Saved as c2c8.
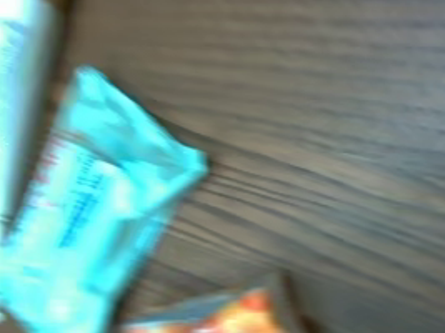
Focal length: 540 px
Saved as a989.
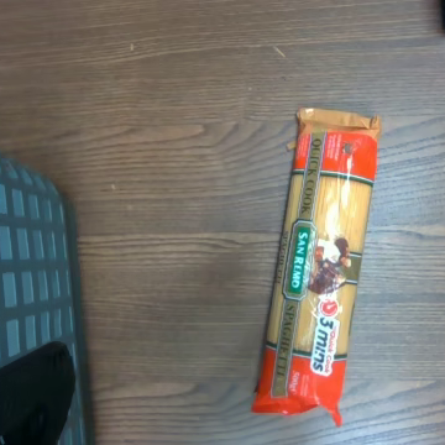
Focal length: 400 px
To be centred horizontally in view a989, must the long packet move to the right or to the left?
left

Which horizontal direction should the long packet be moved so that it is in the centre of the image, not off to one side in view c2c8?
right

